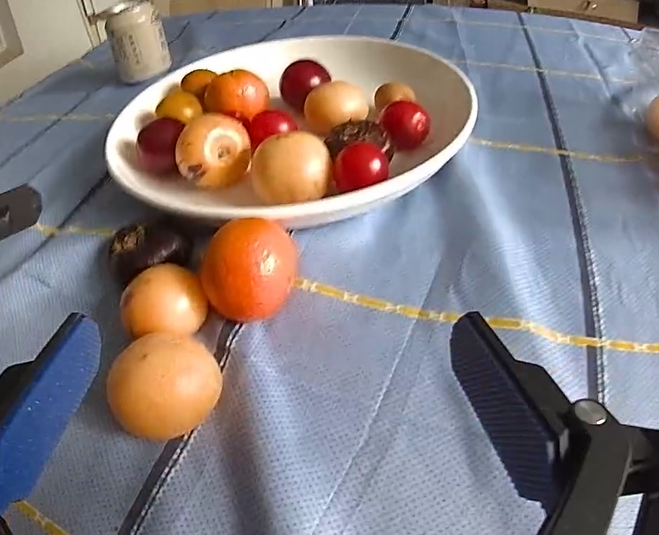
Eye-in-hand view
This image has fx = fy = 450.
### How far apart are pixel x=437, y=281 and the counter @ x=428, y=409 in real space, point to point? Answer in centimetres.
roughly 7 centimetres

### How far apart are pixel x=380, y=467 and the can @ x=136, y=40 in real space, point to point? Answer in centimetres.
roughly 47 centimetres

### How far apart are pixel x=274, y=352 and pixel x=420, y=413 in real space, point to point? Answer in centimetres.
roughly 7 centimetres

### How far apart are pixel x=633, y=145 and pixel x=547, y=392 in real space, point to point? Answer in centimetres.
roughly 30 centimetres

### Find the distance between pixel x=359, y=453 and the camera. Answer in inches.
roughly 6 inches

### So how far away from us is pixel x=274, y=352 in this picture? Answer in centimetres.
roughly 20 centimetres

